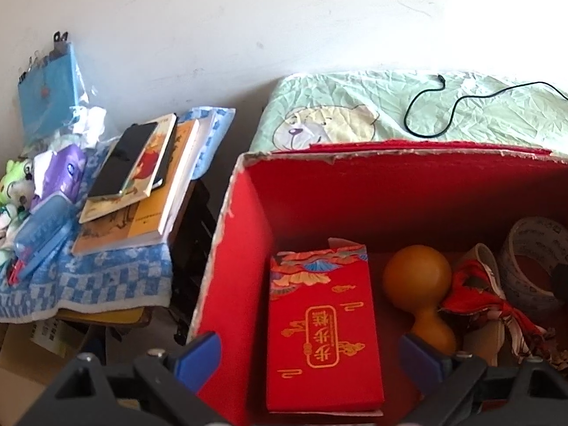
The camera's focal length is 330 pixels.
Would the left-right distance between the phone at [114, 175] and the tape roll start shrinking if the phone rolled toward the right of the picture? yes
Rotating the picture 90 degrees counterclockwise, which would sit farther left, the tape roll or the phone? the phone
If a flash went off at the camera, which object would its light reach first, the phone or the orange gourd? the orange gourd
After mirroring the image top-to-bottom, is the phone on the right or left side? left
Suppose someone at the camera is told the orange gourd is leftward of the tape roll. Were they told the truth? yes
